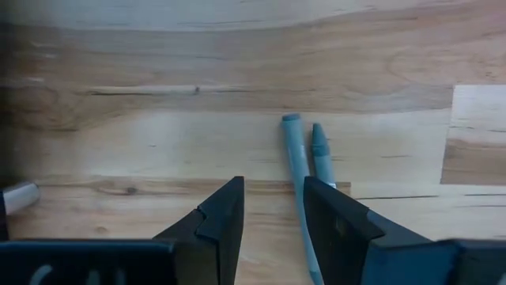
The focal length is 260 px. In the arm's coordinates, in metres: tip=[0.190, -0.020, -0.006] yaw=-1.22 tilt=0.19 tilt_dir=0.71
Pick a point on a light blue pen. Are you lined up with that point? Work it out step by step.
Light blue pen: at (292, 123)
Where the gripper would land: (278, 182)
Gap right in the image ≈ 0.006 m
Gap up in the image ≈ 0.026 m
Image right, in the arm's axes = (cos(yaw), sin(yaw)) = (cos(-1.22), sin(-1.22)) = (0.344, -0.939)
Image up, in the arm's axes = (-sin(yaw), cos(yaw)) = (0.939, 0.344)
Move = gap right × image right + gap up × image up = 0.006 × (0.344, -0.939) + 0.026 × (0.939, 0.344) = (0.026, 0.003) m
Goal = tip + move = (0.190, -0.020) + (0.026, 0.003) = (0.216, -0.017) m
Length of the move = √(0.026² + 0.003²) = 0.026 m
Lined up (within 0.02 m)? 0.026 ≥ 0.02, so no
